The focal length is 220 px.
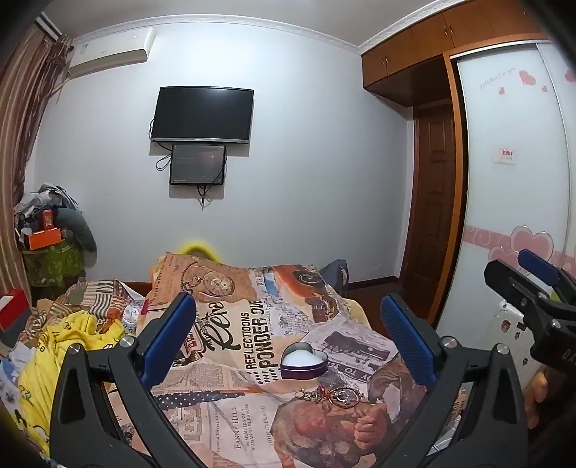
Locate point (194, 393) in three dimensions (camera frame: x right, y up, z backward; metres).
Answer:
(-0.158, -0.272, -0.275)

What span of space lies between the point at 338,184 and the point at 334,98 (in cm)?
79.3

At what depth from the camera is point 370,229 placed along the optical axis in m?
2.07

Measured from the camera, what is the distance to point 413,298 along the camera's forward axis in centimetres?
192.8

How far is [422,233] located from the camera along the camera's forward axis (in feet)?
6.37

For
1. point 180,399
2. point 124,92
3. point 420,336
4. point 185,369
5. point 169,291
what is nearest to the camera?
point 420,336

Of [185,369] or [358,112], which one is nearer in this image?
[185,369]

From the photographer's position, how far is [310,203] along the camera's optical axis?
1.79m

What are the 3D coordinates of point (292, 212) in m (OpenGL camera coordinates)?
(0.026, 0.154, -1.757)

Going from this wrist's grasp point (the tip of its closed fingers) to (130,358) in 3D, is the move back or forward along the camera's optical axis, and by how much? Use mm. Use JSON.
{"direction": "back", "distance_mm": 76}

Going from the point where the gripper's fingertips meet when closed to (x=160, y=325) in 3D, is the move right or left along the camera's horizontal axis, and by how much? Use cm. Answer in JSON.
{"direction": "left", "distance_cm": 5.4}

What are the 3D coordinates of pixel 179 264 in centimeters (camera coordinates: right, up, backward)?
(-44.4, -12.8, -81.3)

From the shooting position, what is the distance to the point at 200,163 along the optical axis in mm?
1386

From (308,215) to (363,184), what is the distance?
615mm

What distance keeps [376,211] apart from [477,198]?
1.16m

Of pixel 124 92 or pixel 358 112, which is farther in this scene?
pixel 358 112

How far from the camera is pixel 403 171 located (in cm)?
208.4

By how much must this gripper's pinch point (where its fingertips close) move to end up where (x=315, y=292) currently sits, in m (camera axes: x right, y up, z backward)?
(0.113, -0.225, -0.794)

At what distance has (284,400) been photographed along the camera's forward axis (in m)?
0.32

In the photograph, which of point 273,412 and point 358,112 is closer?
point 273,412

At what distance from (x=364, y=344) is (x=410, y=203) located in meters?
2.04

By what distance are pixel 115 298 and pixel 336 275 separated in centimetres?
153.5

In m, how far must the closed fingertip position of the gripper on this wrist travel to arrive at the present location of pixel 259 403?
0.30

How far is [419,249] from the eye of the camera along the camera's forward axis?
198.3cm

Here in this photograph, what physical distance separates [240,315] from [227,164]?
4.010 feet

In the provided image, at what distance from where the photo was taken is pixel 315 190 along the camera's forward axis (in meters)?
1.78

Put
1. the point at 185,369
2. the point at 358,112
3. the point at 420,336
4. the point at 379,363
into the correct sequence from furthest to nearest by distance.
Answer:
the point at 358,112 → the point at 379,363 → the point at 185,369 → the point at 420,336
